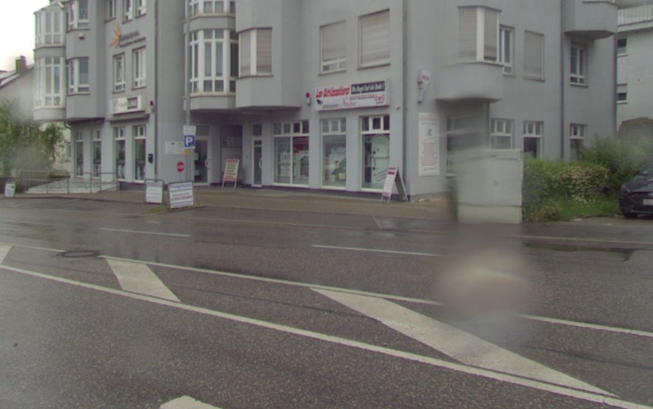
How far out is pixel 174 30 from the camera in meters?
24.8

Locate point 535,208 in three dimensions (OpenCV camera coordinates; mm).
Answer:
(4535, 65, 13933)

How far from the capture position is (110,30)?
1108 inches

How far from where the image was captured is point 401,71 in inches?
752

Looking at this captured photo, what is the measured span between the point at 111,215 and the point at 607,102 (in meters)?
20.9

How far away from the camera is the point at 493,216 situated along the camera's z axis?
13616mm

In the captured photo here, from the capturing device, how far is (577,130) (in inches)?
1034

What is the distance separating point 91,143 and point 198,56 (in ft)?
28.2

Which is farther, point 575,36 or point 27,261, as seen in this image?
point 575,36

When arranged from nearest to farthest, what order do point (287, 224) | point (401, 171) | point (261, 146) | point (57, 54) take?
point (287, 224)
point (401, 171)
point (261, 146)
point (57, 54)

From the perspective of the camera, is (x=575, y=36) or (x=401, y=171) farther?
(x=575, y=36)

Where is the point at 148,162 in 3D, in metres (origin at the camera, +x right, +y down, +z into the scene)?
(-7.49, -1.71, 25.65)

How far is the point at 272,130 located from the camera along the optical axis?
2439 centimetres

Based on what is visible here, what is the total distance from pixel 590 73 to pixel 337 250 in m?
20.0

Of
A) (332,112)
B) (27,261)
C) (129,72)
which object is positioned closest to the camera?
(27,261)

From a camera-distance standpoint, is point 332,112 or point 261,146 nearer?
point 332,112

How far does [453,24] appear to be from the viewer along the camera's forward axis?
19069mm

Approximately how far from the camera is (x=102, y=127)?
95.6 feet

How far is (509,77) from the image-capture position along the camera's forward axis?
74.0 feet

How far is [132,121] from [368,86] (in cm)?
1129

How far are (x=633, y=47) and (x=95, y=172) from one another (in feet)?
101

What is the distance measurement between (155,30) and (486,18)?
519 inches

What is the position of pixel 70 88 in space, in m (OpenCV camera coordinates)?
(-12.47, -5.42, 29.27)
